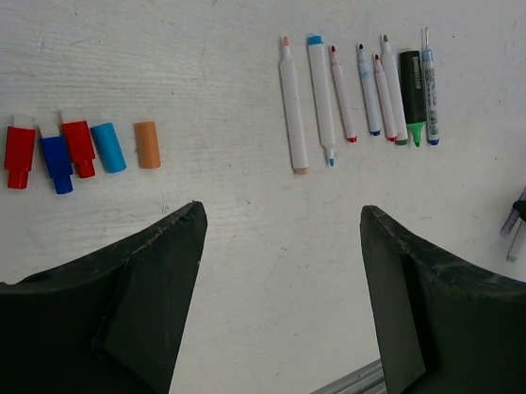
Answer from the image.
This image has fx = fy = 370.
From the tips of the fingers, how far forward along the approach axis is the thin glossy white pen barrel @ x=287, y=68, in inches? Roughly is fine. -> 7 in
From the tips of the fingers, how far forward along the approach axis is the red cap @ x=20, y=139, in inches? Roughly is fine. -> 2 in
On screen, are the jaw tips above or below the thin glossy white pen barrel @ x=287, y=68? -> Below
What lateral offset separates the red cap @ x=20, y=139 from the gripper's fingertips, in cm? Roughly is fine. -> Left: 14 cm
